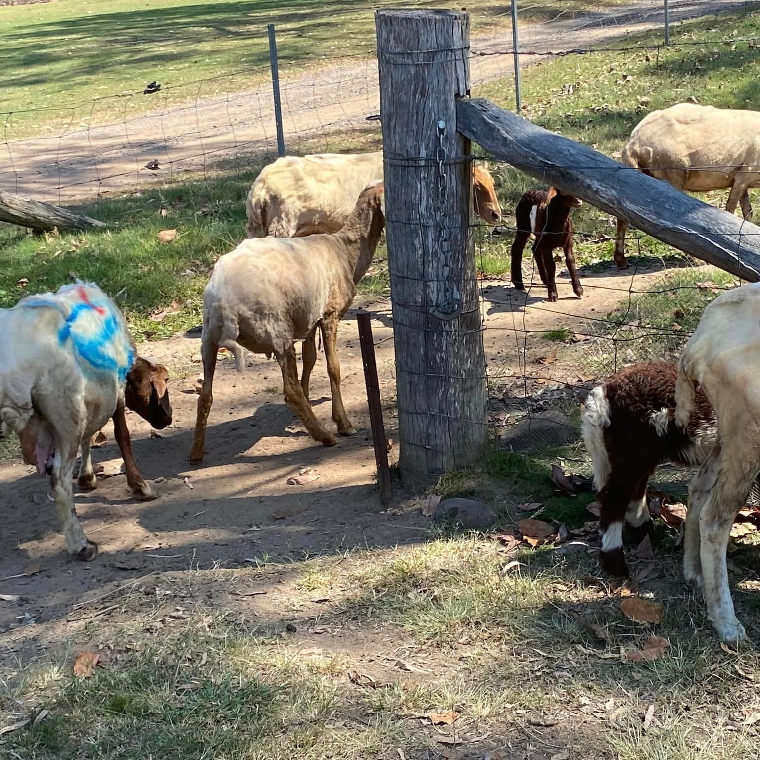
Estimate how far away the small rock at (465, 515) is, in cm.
572.3
